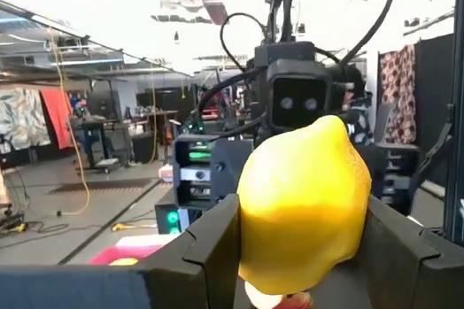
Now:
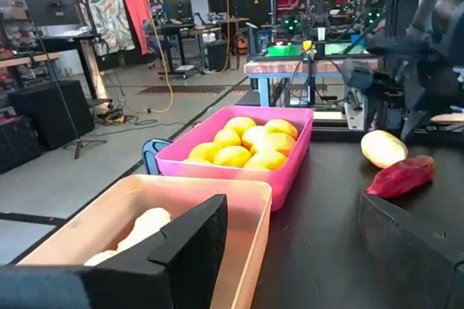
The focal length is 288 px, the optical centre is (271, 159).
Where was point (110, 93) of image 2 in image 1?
[9, 196]
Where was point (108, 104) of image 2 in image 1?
[5, 209]
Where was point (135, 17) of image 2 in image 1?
[54, 112]
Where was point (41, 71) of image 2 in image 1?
out of view
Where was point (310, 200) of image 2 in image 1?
out of view
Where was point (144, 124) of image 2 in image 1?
[51, 231]
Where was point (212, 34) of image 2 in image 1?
[139, 127]
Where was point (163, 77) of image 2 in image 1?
[79, 173]
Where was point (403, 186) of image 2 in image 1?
out of view
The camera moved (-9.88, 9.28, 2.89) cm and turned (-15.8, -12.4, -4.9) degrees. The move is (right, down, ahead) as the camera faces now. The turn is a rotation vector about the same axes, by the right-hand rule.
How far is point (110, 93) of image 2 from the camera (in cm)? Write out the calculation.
Same point in image 1: (9, 196)
Lens distortion: small
With the camera's turn undone = (9, 196) rotated by (15.8, 12.4, 4.9) degrees = (105, 99)
Shift in y = 99 − 93 = 6 px, too small to triangulate
Estimated depth ≈ 440.4 cm
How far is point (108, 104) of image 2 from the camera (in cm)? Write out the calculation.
Same point in image 1: (5, 209)
Lens distortion: small
With the camera's turn undone = (5, 209) rotated by (15.8, 12.4, 4.9) degrees = (103, 110)
Shift in y = 110 − 104 = 6 px, too small to triangulate
Estimated depth ≈ 383.1 cm
